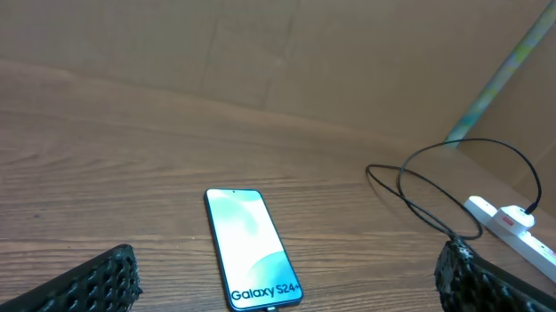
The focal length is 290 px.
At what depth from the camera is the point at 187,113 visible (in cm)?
52.5

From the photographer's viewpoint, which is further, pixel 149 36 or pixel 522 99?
pixel 522 99

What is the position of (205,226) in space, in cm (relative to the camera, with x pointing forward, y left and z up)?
(31.9, 8.0, -7.8)

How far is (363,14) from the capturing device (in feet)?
2.051

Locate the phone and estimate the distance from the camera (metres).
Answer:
(252,246), 0.308 metres

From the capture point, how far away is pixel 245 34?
56.9cm

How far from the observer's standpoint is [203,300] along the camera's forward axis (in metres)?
0.248

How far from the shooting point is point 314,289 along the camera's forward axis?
0.300 metres

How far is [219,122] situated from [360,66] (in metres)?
0.377

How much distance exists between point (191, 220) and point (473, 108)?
981 millimetres

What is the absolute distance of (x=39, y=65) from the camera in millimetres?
484

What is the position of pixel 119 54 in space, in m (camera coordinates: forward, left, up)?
(0.517, 0.285, 0.182)

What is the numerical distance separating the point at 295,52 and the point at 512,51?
686 millimetres

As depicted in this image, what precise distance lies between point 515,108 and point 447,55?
325mm

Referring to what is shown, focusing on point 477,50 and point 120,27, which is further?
point 477,50

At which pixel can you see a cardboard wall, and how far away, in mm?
[304,51], 628 mm

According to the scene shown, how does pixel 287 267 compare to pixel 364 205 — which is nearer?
pixel 287 267

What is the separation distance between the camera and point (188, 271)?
10.51 inches

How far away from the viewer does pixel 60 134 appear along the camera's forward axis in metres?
0.360
